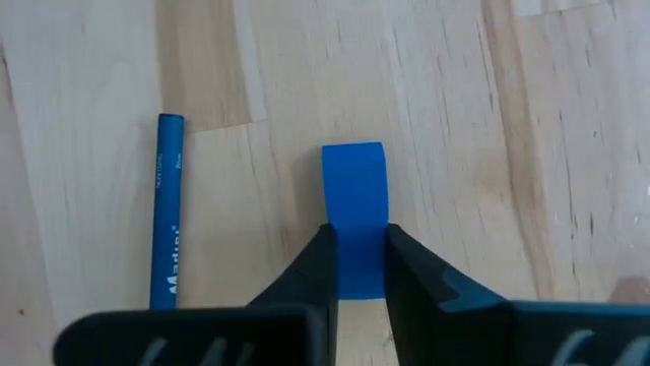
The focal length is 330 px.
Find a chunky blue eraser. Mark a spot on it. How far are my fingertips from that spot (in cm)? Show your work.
Where the fingertips would meet: pixel (363, 239), depth ~ 10.9 cm
Chunky blue eraser: pixel (355, 181), depth ~ 8.7 cm
Ahead = object depth - fingertip depth = 8.7 - 10.9 = -2.2 cm
Right of the fingertips ~ -0.4 cm
Down from the fingertips ~ -1.9 cm
Distance = sqrt(ahead**2 + right**2 + down**2) = sqrt((-2.2)**2 + (-0.4)**2 + (-1.9)**2) = 2.9 cm
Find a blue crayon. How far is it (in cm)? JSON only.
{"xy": [170, 121], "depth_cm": 9.6}
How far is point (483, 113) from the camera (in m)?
0.097
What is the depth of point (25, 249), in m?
0.103
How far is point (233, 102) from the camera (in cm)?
9.9
